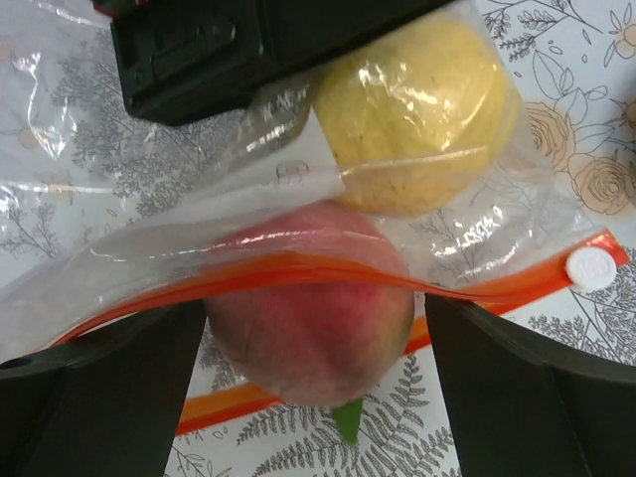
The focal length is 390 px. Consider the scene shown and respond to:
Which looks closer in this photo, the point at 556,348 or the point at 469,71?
the point at 556,348

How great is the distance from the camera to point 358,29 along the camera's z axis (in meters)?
0.09

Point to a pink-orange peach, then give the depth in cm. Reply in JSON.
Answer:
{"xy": [308, 308], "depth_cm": 12.9}

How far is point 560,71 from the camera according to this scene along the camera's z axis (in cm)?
18.6

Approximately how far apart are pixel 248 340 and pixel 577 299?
0.15 metres

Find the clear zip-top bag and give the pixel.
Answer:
(466, 224)

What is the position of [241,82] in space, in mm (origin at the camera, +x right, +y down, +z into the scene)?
(-21, -44, 107)

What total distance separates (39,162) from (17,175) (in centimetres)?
1.3

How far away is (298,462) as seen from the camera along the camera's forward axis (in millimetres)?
184

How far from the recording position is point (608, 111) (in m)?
0.18

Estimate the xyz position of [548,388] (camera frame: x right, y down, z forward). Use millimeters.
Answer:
(41, 26, 69)

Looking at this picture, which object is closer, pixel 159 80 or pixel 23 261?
pixel 159 80

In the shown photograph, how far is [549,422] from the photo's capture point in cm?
6.9

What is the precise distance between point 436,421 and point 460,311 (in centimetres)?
9.7

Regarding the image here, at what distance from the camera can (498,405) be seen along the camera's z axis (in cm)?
8.8

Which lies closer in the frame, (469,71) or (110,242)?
(469,71)

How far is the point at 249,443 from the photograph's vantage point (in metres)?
0.18

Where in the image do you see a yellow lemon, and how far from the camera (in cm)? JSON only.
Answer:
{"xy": [416, 109], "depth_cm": 12.6}

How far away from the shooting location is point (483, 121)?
0.13m

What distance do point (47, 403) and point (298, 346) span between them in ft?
0.25
